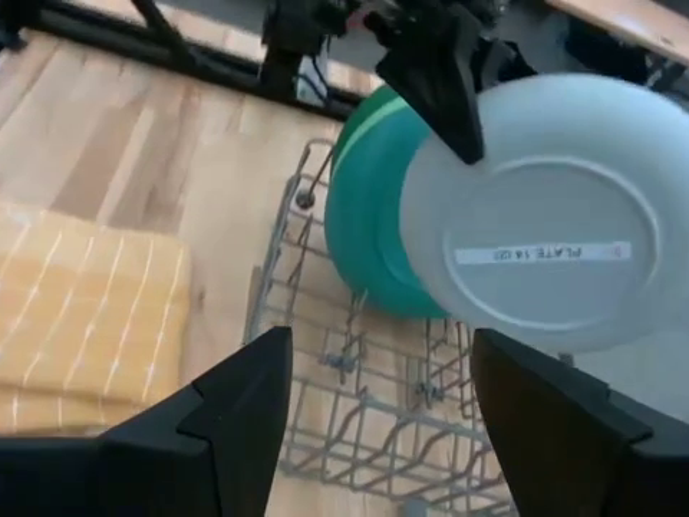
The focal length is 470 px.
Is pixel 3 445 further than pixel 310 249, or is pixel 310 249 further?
pixel 310 249

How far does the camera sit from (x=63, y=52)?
0.646 metres

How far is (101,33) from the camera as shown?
0.675 m

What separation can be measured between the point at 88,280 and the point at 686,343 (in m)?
2.487

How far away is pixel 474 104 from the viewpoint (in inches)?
10.31

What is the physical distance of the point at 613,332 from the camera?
0.299m

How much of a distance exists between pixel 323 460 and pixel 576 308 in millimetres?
272

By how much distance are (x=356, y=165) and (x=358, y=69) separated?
54.4cm

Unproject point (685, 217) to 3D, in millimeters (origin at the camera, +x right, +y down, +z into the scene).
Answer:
(183, -22, 249)

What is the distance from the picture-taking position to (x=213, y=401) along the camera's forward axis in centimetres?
6.7

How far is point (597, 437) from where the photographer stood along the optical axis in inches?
2.48

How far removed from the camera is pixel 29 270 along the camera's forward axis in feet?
1.434

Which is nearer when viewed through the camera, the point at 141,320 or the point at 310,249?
the point at 141,320

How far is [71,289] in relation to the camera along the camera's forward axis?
1.447 feet

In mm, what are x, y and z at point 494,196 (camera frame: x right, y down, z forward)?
(88, -37, 273)

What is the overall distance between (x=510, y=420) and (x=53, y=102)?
681 millimetres

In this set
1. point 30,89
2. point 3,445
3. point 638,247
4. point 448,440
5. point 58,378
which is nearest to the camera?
point 3,445

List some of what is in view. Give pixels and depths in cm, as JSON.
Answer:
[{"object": "label", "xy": [543, 254], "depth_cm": 28.2}]
